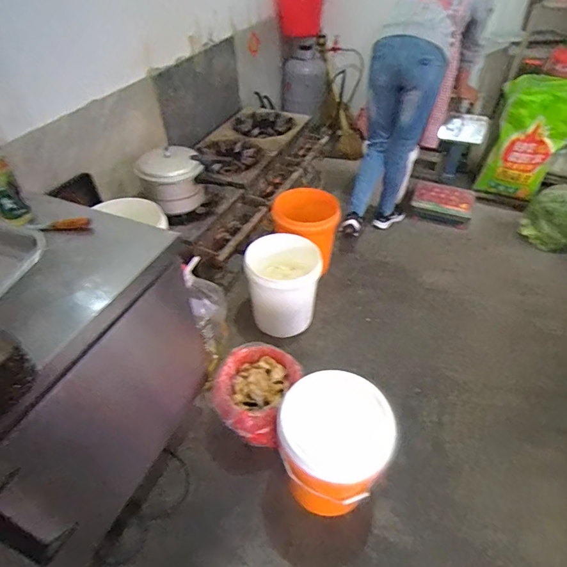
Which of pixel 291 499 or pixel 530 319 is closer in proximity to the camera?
pixel 291 499

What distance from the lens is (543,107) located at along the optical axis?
212.9 cm

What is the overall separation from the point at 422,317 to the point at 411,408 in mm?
478

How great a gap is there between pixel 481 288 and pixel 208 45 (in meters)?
2.002

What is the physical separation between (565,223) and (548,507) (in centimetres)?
143.2

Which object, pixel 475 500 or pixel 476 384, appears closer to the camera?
pixel 475 500

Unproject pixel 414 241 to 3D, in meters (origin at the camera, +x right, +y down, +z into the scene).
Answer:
(0.756, -0.242, 2.348)

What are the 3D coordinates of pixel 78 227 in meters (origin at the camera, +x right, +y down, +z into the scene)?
(-0.511, -0.140, 1.013)

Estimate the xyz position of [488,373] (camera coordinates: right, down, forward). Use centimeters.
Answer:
(85.3, 37.4, 168.9)

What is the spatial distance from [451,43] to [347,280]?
3.805ft

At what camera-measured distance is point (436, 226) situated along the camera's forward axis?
96.50 inches

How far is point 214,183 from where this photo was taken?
6.069 feet

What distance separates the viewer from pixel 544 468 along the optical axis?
1413 millimetres

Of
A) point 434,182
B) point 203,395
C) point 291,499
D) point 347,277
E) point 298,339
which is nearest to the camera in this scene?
point 291,499

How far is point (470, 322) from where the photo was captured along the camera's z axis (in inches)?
74.84

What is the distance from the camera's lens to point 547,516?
1289 mm

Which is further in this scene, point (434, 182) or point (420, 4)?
point (434, 182)

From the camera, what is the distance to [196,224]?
1.754 metres

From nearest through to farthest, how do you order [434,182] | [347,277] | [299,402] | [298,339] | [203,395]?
1. [299,402]
2. [203,395]
3. [298,339]
4. [347,277]
5. [434,182]

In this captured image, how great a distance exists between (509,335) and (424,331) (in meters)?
0.403

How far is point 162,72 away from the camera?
6.483 ft

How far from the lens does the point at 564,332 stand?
1845 millimetres

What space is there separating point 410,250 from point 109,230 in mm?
1736
